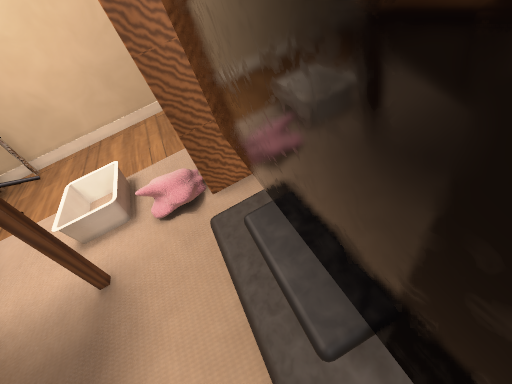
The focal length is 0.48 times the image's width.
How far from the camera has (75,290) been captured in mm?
1393

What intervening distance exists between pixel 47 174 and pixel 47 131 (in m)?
0.475

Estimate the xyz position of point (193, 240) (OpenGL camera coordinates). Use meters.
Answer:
(-0.342, -0.265, -1.393)

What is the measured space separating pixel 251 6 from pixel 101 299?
59.64 inches

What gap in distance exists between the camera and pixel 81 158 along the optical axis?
2.798m

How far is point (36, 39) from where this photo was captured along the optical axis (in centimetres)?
237.1

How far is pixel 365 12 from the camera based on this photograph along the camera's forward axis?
103 millimetres

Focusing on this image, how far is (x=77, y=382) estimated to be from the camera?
40.55 inches

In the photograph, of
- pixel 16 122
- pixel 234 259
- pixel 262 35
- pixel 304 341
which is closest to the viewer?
pixel 262 35

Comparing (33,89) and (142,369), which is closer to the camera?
(142,369)

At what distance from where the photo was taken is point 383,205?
16.2 cm

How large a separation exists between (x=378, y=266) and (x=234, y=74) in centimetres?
28.0

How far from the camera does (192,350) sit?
38.73 inches

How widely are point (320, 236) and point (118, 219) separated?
1640 mm

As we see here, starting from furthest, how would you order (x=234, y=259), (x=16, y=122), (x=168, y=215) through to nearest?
(x=16, y=122), (x=168, y=215), (x=234, y=259)

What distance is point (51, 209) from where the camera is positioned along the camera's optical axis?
2.176 metres

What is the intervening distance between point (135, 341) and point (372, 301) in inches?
45.15

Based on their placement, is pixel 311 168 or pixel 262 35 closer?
pixel 262 35

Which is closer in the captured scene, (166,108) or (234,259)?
(234,259)

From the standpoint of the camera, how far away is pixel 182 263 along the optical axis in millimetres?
1302

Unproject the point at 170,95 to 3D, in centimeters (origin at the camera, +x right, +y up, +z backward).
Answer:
(-40.5, 45.8, -120.9)

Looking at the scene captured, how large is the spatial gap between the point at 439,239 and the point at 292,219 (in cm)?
33.4

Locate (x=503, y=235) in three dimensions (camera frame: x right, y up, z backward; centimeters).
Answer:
(9.3, -1.6, -9.6)
